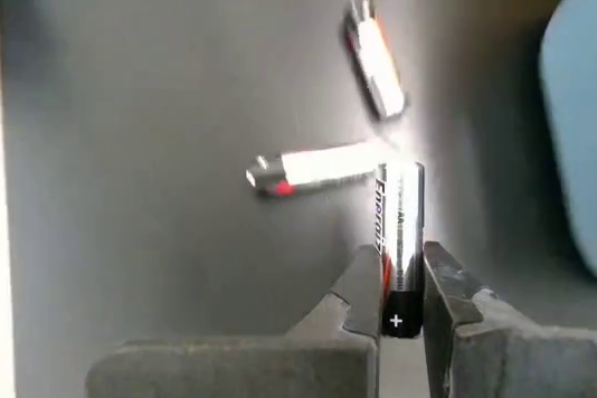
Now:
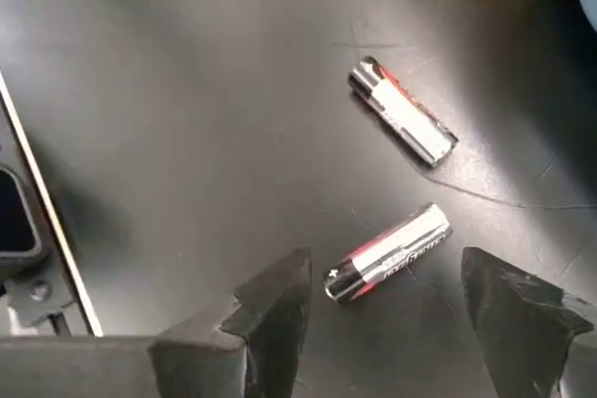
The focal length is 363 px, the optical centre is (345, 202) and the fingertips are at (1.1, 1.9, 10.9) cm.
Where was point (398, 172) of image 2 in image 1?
[351, 110]
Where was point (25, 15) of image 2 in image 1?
out of view
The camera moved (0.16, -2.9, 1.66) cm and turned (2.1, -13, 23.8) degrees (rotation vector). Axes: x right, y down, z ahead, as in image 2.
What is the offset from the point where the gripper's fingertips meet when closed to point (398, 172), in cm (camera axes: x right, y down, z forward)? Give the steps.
Match in image 1: (351, 110)
Lens distortion: small
With the camera's turn undone = (351, 110) rotated by (-2.1, 13, -23.8) degrees = (396, 111)
Disparity in y = 111 - 172 = -61 px
Pixels from centre = 111 - 202 = -91 px
Depth = (focal length * move down - pixels from centre * move ahead) / disparity = (363 * (-2.9) - (-91) * 1.66) / (-61) = (-1052.7 - (-151.06)) / (-61) = -901.64 / (-61) = 14.8 cm
Right of the camera = (x - centre x) * depth / focal length = (398 - 345) * 14.8 / 363 = 2.2 cm
Down from the camera = (y - centre y) * depth / focal length = (172 - 202) * 14.8 / 363 = -1.2 cm
Offset = (right, down, depth) - fingertips = (2.2, -1.2, 14.8) - (1.1, 1.9, 10.9) = (1.1, -3.1, 3.9) cm
Is that point where the fingertips would close? no
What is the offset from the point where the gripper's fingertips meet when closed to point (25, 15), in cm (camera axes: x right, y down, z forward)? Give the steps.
Match in image 1: out of view, so can't triangulate
Depth by eye ≈ 18.1 cm
Right of the camera ≈ -16.2 cm
Down from the camera ≈ -9.5 cm
Offset = (right, down, depth) - fingertips = (-16.2, -9.5, 18.1) - (1.1, 1.9, 10.9) = (-17.3, -11.4, 7.2) cm
Is that point where the fingertips would close? no
